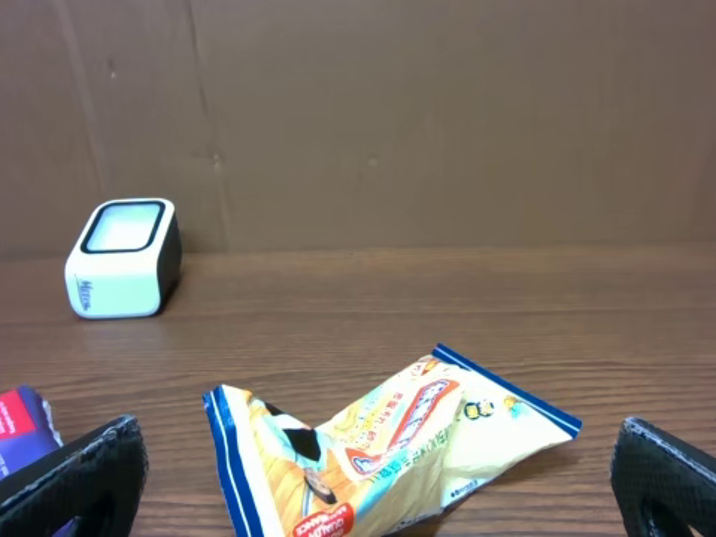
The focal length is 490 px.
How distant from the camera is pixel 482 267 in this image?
1.913 ft

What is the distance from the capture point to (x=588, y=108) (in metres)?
0.571

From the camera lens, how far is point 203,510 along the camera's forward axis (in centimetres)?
29.3

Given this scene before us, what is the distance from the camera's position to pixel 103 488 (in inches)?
3.26

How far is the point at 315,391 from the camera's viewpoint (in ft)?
1.271

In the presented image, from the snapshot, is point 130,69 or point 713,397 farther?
point 130,69

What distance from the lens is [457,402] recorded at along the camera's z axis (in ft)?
0.959

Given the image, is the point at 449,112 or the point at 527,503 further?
the point at 449,112

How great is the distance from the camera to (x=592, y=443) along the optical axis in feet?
1.073

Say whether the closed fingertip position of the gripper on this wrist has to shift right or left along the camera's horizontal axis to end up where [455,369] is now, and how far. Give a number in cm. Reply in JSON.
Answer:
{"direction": "right", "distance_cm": 6.5}

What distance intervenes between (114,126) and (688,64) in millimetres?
684

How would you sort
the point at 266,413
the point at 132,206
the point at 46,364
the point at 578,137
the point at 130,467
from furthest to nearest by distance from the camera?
the point at 578,137 > the point at 132,206 > the point at 46,364 > the point at 266,413 > the point at 130,467

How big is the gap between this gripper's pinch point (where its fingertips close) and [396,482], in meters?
0.157

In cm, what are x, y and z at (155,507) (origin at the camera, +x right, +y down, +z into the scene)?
(-12.2, 14.5, 29.6)

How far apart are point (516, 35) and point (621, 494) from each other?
1.830 feet

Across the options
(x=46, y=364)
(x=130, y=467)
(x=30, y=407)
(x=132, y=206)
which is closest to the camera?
(x=130, y=467)

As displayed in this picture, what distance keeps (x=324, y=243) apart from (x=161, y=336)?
0.251m

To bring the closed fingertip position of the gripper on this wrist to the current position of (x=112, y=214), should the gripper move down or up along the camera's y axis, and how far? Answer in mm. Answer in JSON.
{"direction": "up", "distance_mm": 94}

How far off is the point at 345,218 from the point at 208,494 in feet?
1.308

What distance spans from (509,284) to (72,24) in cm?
56.4

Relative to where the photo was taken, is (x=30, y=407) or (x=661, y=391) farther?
(x=661, y=391)

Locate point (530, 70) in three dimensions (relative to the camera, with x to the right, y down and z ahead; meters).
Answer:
(0.201, -0.231, 0.554)

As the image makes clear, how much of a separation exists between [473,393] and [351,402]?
0.341 ft

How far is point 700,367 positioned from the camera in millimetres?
397

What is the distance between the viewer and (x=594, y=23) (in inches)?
20.87

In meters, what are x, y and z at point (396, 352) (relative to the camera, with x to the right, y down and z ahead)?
(0.034, 0.075, 0.432)

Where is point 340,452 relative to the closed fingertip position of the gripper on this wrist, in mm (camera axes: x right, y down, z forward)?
(-13, 70, 179)
